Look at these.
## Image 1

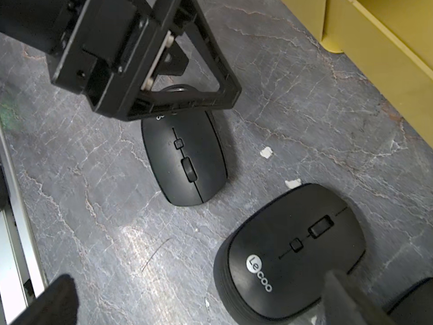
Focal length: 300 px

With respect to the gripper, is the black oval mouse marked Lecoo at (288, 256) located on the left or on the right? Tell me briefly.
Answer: I'm going with right.
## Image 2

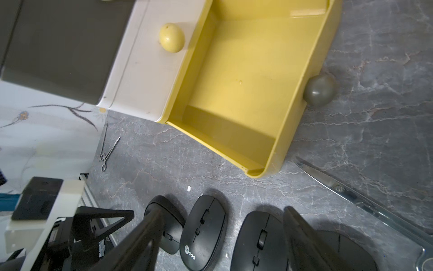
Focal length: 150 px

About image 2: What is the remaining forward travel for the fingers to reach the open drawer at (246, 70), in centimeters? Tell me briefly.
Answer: The open drawer at (246, 70) is 18.4 centimeters ahead.
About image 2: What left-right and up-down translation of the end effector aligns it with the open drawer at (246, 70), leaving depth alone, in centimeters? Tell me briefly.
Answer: Approximately 3.9 centimeters right and 6.2 centimeters up.
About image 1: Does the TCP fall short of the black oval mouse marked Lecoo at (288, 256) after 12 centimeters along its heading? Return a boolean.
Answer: False
